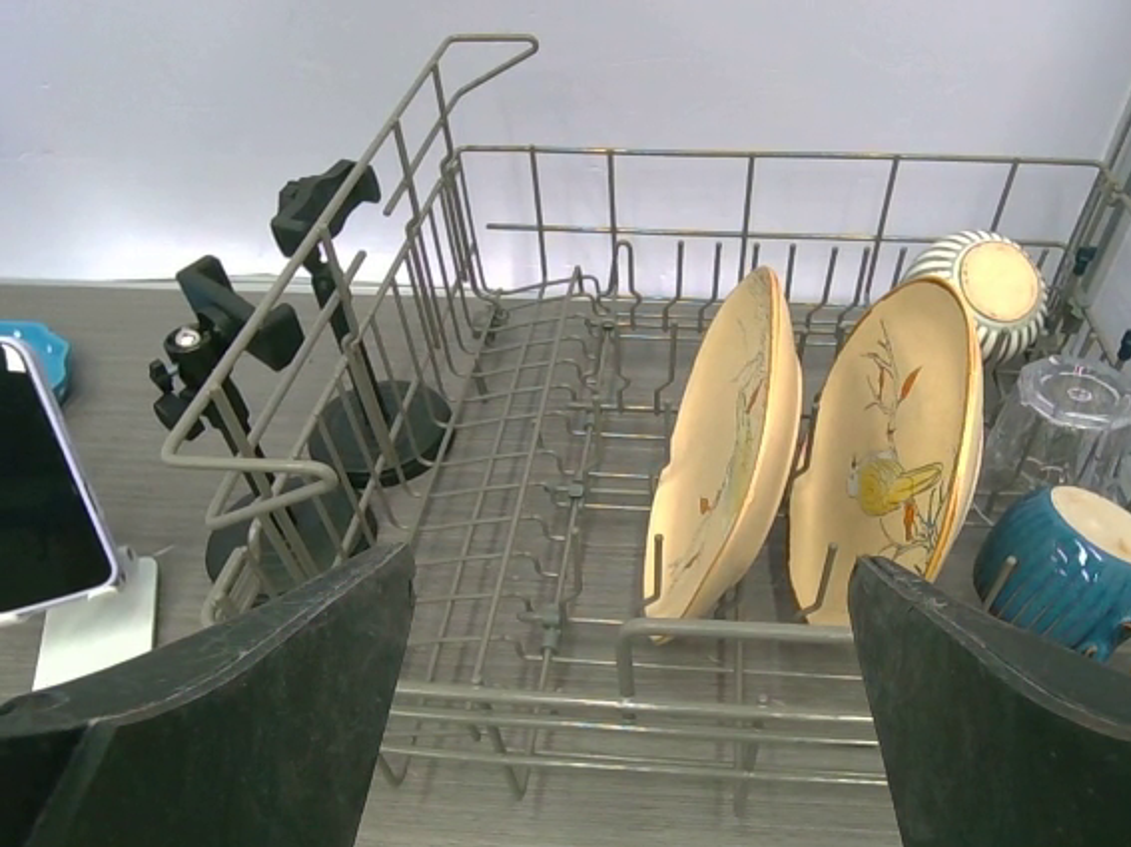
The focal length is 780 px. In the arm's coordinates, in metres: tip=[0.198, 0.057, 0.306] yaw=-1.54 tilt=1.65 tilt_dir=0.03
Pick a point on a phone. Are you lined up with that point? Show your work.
Phone: pixel (44, 489)
Spot straight below the gripper: below the picture
Gap right in the picture: about -0.335 m
Gap up in the picture: about 0.200 m
Picture right, in the arm's axes = (cos(yaw), sin(yaw)) = (cos(-1.54), sin(-1.54)) = (0.031, -1.000)
Picture up, in the arm's axes = (-sin(yaw), cos(yaw)) = (1.000, 0.031)
Move = gap right * picture right + gap up * picture up = -0.335 * (0.031, -1.000) + 0.200 * (1.000, 0.031) = (0.190, 0.341) m
Target = tip + move = (0.198, 0.057) + (0.190, 0.341) = (0.388, 0.398) m
Distance to move = sqrt(0.190^2 + 0.341^2) = 0.390 m
Lined up (within 0.02 m)? 0.390 >= 0.02, so no
